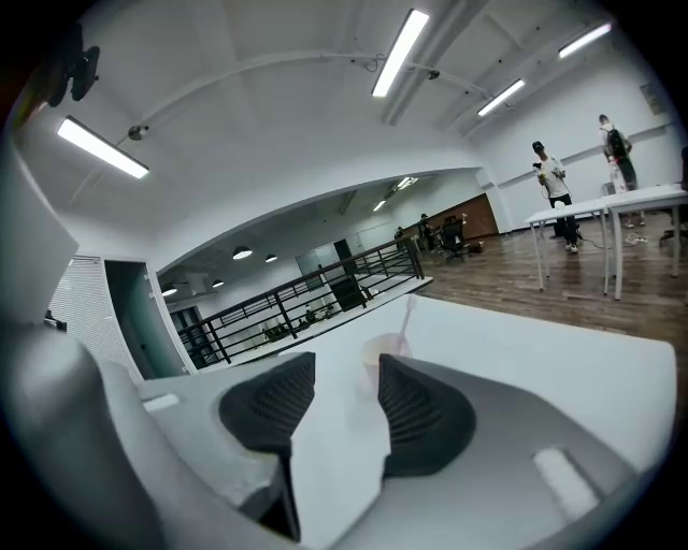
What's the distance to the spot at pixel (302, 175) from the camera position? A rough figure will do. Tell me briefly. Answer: The depth of the spot at pixel (302, 175) is 2.4m.
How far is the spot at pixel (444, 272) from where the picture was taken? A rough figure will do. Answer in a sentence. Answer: From the look of it, the spot at pixel (444, 272) is 3.0m from the camera.
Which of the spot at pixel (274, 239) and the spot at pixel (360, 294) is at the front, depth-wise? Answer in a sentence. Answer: Out of the spot at pixel (274, 239) and the spot at pixel (360, 294), closest to the camera is the spot at pixel (360, 294).
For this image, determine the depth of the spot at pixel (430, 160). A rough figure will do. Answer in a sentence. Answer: Along the camera's viewing axis, the spot at pixel (430, 160) is 2.9m out.
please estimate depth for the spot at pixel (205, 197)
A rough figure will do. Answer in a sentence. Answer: The range from the camera to the spot at pixel (205, 197) is 2.0m.
